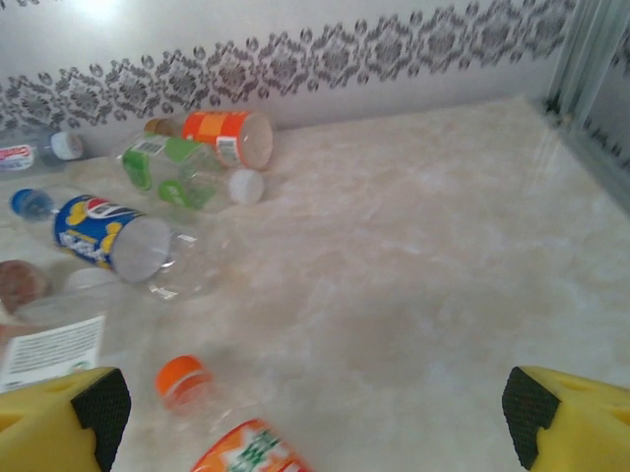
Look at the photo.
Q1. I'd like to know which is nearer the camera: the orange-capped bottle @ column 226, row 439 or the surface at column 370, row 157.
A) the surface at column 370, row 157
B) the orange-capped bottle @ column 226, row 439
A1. B)

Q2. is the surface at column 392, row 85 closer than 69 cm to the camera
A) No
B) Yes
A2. B)

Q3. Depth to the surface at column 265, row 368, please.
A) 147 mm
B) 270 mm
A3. B)

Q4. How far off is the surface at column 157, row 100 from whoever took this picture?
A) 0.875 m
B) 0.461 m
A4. B)

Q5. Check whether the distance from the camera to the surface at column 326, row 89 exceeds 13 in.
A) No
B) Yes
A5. B)

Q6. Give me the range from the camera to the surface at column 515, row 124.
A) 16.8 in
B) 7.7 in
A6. A)

